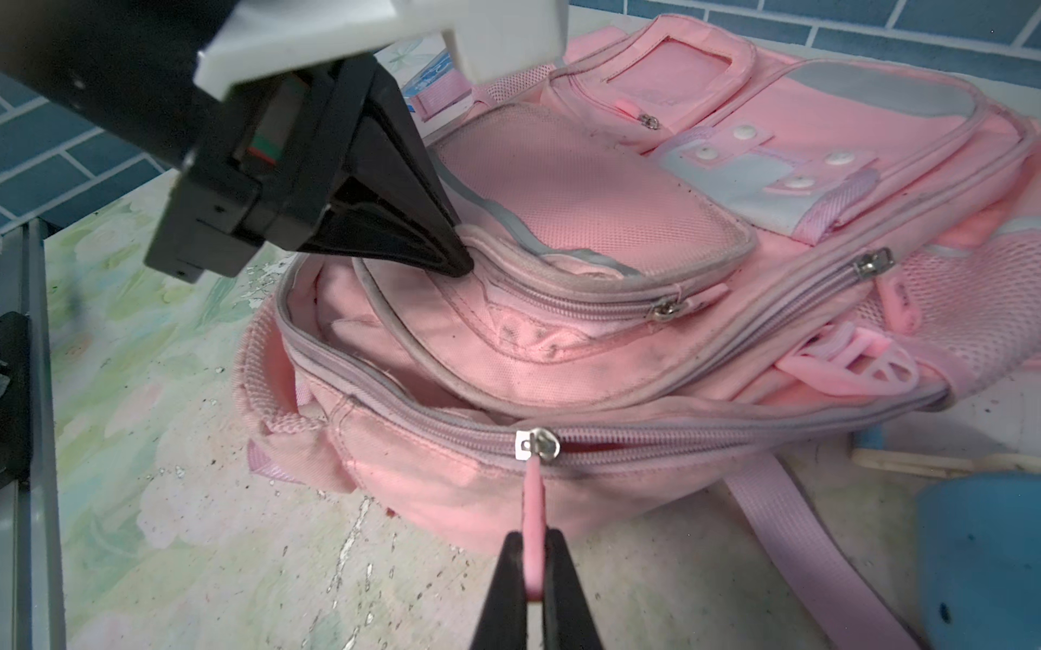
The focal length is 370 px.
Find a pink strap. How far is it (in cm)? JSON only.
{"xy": [858, 624], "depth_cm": 14.6}
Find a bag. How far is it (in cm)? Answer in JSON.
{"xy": [750, 231], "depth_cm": 17.8}
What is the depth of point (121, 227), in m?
0.420
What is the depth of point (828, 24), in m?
0.380
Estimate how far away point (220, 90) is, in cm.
8.4
